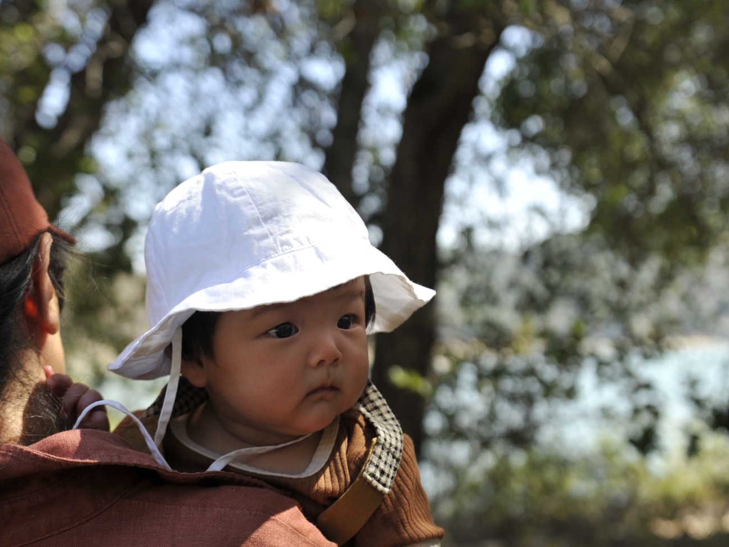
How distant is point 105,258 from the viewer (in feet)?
12.2

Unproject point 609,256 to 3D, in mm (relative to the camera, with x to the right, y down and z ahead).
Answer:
(1552, -107, 5595)

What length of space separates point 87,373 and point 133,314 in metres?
1.10

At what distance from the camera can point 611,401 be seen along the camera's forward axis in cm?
520

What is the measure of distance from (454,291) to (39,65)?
109 inches

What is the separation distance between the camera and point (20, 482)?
1.09 m

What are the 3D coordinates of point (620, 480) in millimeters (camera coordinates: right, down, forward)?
(2182, 1774, 7484)

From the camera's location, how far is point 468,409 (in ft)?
15.7

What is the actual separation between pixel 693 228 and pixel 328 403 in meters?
4.11

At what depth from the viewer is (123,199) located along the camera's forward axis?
4327 mm

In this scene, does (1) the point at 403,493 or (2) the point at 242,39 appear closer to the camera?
(1) the point at 403,493

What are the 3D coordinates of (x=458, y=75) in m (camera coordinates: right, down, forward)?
(0.44, -0.92, 4.09)

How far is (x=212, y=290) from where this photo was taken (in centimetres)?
127

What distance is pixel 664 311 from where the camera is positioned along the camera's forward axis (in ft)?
19.2

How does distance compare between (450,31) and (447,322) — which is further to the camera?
(447,322)

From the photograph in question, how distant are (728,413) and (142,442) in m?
2.79

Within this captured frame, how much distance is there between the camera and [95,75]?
4.33 metres

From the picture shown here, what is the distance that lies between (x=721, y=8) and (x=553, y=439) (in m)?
2.75

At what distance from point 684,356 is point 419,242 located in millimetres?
2860

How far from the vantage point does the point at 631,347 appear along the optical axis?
419 centimetres

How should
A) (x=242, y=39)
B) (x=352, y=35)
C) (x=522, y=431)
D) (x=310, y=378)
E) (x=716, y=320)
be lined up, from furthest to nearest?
(x=716, y=320)
(x=522, y=431)
(x=242, y=39)
(x=352, y=35)
(x=310, y=378)

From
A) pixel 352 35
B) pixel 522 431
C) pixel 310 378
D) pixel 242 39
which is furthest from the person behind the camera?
pixel 522 431

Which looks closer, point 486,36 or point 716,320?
point 486,36
